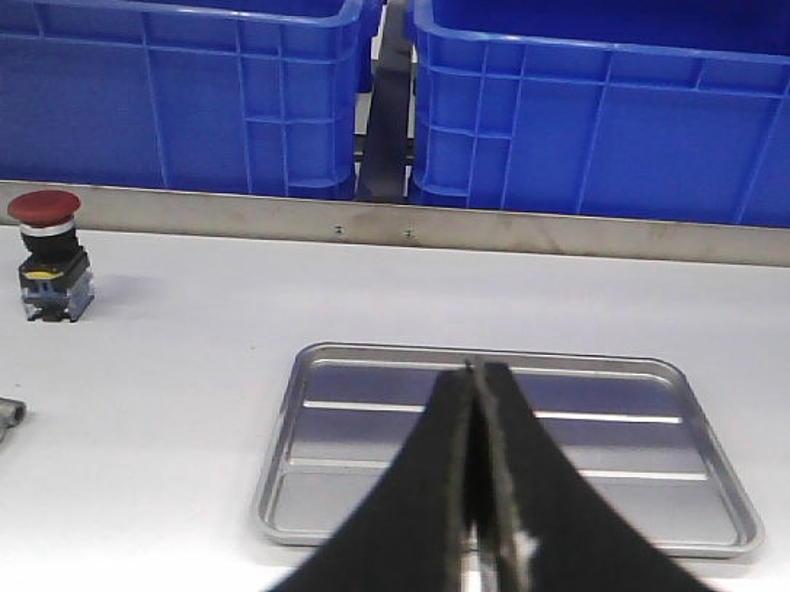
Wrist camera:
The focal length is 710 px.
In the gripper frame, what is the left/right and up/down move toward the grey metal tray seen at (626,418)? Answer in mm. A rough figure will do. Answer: You'd move 90 mm right and 178 mm down.
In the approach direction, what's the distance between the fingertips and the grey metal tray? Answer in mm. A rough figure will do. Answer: Approx. 253 mm.
